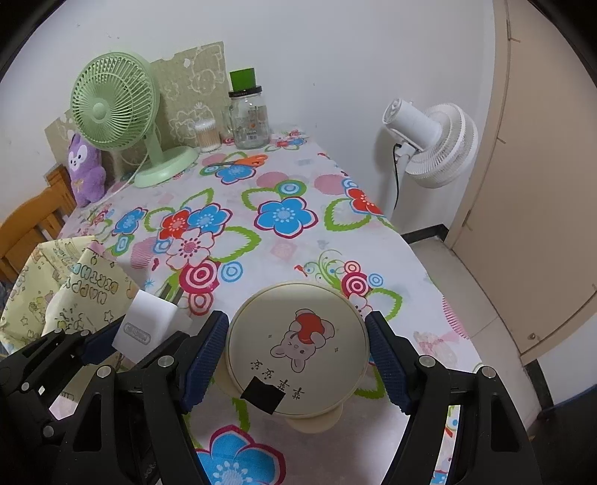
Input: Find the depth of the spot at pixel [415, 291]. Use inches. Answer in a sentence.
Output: Looking through the camera, the spot at pixel [415, 291] is about 8.2 inches away.
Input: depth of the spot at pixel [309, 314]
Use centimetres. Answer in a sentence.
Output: The spot at pixel [309, 314] is at a depth of 11.5 centimetres.
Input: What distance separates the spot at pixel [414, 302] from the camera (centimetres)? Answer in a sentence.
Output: The spot at pixel [414, 302] lies at roughly 19.9 centimetres from the camera.
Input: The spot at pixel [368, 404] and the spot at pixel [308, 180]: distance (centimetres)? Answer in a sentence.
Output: The estimated distance from the spot at pixel [308, 180] to the spot at pixel [368, 404] is 31.5 centimetres.
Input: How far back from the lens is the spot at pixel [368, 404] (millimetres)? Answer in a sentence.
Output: The spot at pixel [368, 404] lies at roughly 144 millimetres from the camera.
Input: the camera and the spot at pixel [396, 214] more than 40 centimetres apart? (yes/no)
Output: Yes
